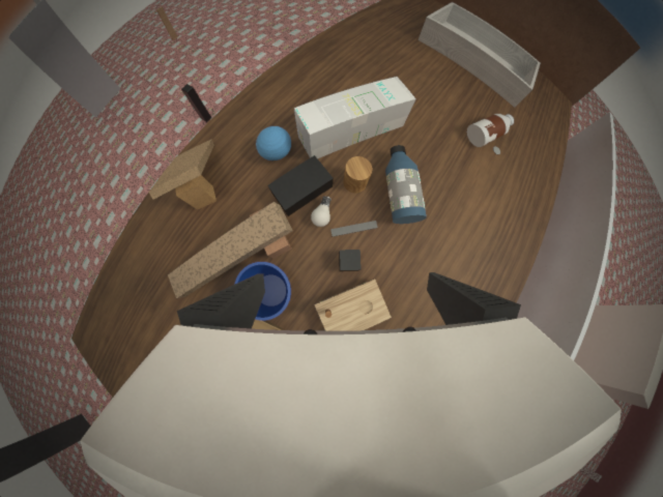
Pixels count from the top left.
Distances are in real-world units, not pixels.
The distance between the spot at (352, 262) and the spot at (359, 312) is 0.083m.
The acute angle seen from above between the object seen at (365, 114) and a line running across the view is 27 deg.
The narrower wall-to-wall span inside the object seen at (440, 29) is 0.201m.
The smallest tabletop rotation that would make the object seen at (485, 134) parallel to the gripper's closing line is 31 deg.
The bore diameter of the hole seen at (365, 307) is 0.023m.
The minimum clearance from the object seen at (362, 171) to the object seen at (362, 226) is 0.059m.
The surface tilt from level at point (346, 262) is 0 deg.
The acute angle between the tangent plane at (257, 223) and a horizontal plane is 14 deg.
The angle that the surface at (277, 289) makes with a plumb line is 90 deg.
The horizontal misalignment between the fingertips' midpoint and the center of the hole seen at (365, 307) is 0.065m.
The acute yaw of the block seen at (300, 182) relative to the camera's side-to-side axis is 36 deg.
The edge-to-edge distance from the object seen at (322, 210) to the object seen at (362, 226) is 0.012m.
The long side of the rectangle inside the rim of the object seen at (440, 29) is 0.327m.
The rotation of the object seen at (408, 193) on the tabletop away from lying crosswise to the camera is 85 deg.
